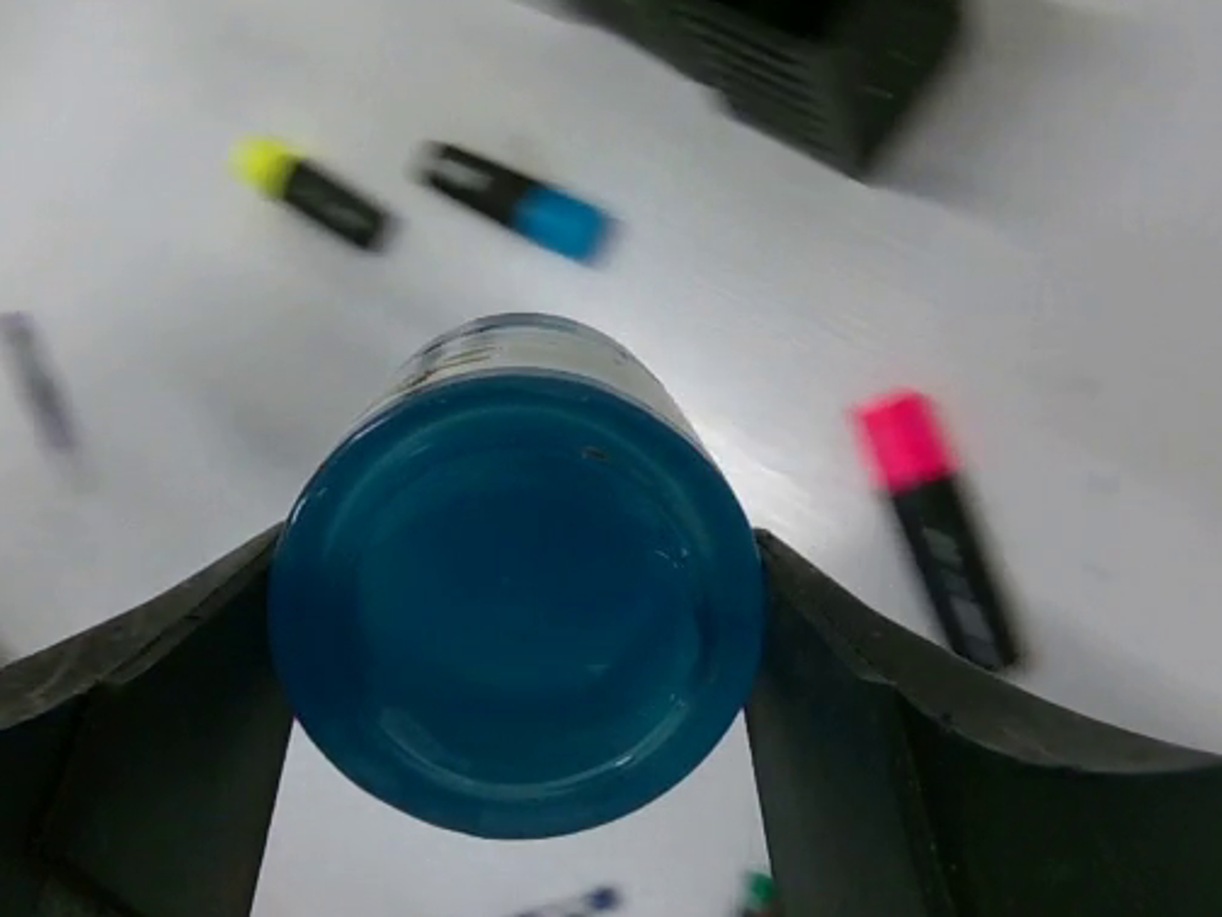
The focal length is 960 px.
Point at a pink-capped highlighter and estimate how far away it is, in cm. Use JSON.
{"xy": [912, 466], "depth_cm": 34.2}
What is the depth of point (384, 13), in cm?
51.3
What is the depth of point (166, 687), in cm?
9.2
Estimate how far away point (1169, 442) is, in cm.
32.3
